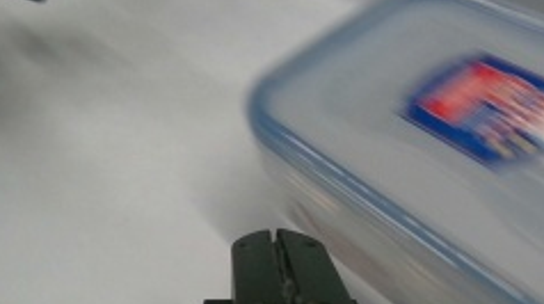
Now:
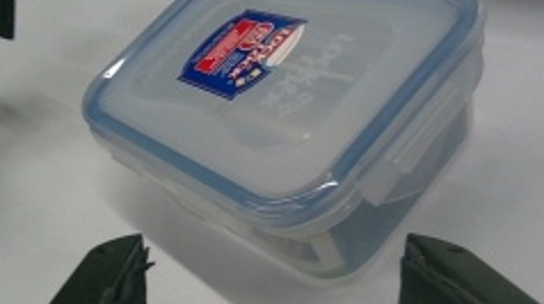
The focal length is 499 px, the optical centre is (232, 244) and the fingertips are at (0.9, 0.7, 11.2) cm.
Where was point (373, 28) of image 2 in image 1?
out of view
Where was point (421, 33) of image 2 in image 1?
out of view
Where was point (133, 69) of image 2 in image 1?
[318, 78]
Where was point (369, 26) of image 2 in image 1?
out of view
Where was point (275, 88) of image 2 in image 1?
out of view
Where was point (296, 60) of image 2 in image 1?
out of view
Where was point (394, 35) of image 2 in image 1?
out of view
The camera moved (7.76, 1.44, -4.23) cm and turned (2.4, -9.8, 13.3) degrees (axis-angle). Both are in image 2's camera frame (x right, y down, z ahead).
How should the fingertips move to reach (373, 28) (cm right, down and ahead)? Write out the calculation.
Match in image 1: out of view, so can't triangulate
Estimated depth ~ 14.1 cm
Right of the camera = (x - centre x) * depth / focal length = (373 - 232) * 14.1 / 499 = 4.0 cm
Down from the camera = (y - centre y) * depth / focal length = (28 - 244) * 14.1 / 499 = -6.1 cm
Offset = (right, down, depth) - fingertips = (4.0, -6.1, 14.1) - (0.9, 0.7, 11.2) = (3.1, -6.8, 2.9) cm
Would closing now pinch that exact spot? no
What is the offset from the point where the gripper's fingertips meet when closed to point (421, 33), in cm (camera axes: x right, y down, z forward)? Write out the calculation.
Match in image 1: out of view, so can't triangulate
Estimated depth ~ 13.3 cm
Right of the camera = (x - centre x) * depth / focal length = (421 - 232) * 13.3 / 499 = 5.0 cm
Down from the camera = (y - centre y) * depth / focal length = (33 - 244) * 13.3 / 499 = -5.6 cm
Offset = (right, down, depth) - fingertips = (5.0, -5.6, 13.3) - (0.9, 0.7, 11.2) = (4.1, -6.3, 2.1) cm
Would closing now pinch that exact spot? no
